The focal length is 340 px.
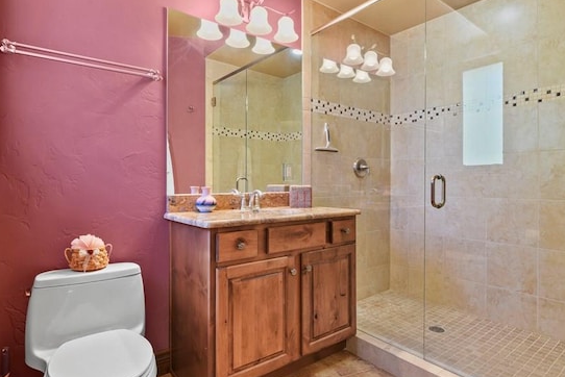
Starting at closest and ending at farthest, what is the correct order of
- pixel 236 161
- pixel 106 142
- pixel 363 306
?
pixel 106 142 → pixel 236 161 → pixel 363 306

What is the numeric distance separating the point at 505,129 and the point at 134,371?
8.61 ft

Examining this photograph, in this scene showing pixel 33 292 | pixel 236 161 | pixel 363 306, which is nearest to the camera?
pixel 33 292

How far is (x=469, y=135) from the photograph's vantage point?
8.46 ft

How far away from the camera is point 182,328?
5.97 feet

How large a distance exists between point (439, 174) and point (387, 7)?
4.50 ft

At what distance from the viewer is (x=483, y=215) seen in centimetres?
253

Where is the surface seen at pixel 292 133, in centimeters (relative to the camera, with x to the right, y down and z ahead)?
(7, -41, 251)

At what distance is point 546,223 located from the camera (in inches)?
86.5

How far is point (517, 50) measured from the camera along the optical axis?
229cm

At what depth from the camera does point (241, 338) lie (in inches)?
64.7

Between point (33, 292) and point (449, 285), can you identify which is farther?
point (449, 285)

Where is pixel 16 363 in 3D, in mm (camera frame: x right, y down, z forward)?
(-1202, 792, 1595)

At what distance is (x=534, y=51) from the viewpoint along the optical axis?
221 cm

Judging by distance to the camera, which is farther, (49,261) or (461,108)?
(461,108)

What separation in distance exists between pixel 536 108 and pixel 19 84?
2954mm

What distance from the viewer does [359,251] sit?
9.48 feet

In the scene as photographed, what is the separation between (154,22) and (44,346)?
5.48ft

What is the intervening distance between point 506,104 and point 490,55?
1.25 ft

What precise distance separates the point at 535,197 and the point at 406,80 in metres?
1.35

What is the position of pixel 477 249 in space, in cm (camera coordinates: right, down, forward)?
(149, 46, 257)

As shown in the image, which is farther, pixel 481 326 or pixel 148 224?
pixel 481 326

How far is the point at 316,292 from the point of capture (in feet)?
6.33
